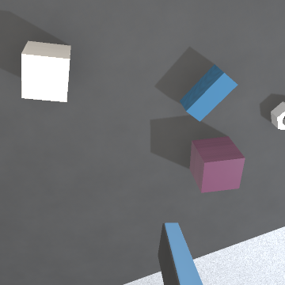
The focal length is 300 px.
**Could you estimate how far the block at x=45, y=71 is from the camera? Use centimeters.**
29.7 cm

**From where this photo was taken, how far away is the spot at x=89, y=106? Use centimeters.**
38.0 cm

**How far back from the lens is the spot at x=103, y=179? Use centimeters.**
45.0 cm

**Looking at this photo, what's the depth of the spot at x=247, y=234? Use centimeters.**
57.6 cm

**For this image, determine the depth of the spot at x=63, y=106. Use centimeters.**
37.3 cm

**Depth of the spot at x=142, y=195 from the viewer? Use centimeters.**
48.0 cm

